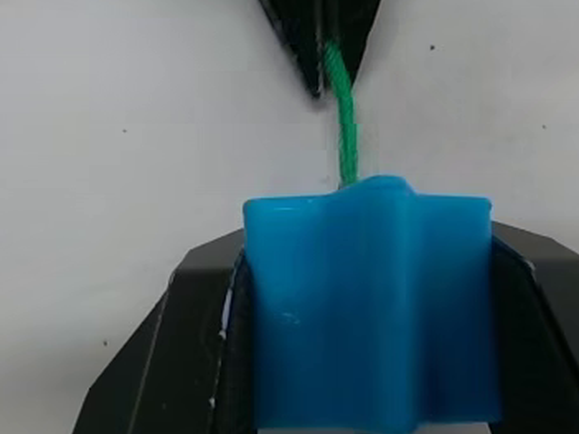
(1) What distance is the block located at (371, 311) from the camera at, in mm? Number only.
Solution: 76
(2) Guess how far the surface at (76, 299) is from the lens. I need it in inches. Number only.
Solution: 4.0
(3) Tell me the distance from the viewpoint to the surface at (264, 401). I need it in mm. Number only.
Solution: 81
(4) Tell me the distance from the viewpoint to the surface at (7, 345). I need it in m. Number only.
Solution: 0.100
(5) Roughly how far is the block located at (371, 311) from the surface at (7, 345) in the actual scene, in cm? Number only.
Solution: 5.8
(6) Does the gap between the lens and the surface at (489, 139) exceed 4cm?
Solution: Yes
